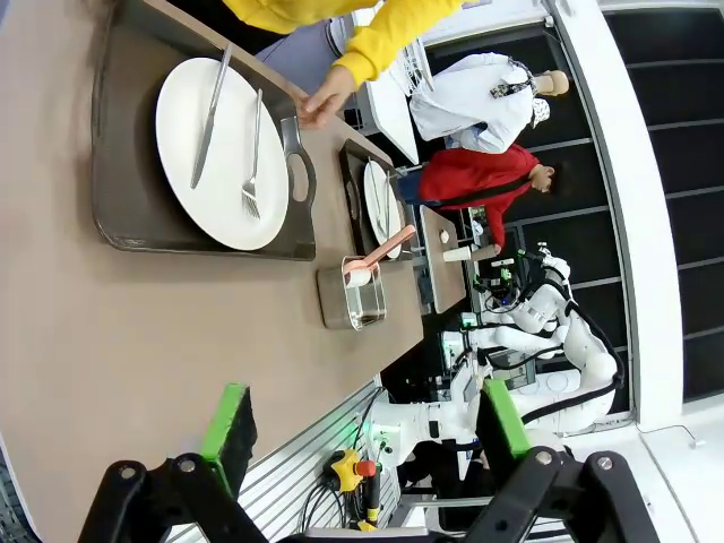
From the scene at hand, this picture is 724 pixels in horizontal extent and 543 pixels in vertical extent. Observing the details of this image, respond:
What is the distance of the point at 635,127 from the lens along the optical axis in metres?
3.720

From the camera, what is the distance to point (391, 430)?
1.097 m

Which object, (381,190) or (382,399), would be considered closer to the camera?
(381,190)

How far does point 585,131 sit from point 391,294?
4.343m

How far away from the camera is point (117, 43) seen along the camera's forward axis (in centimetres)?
33.5

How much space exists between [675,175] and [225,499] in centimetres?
523.2

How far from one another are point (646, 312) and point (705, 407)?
1.569 metres

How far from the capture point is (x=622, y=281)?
4101 mm

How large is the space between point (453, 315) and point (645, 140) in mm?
3373

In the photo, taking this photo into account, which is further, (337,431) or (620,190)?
(620,190)

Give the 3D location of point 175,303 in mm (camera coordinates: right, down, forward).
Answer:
(-190, 26, 393)

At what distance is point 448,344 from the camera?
7.297 ft

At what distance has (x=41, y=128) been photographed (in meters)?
0.257

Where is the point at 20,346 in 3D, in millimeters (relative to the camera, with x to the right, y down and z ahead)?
(-253, 51, 227)

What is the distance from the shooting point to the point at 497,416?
0.119 meters

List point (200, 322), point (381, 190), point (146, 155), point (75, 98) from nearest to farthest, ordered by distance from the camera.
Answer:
point (75, 98)
point (146, 155)
point (200, 322)
point (381, 190)

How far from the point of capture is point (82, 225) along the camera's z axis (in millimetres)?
296

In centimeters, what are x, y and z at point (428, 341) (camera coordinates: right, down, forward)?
(36.8, 34.7, 222.4)

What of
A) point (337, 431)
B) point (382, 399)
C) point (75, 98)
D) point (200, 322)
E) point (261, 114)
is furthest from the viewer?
point (382, 399)

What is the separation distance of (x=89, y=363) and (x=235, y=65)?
465 mm

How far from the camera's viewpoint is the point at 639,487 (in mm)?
2826

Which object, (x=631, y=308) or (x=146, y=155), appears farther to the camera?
(x=631, y=308)

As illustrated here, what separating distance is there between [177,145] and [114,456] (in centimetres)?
31.9
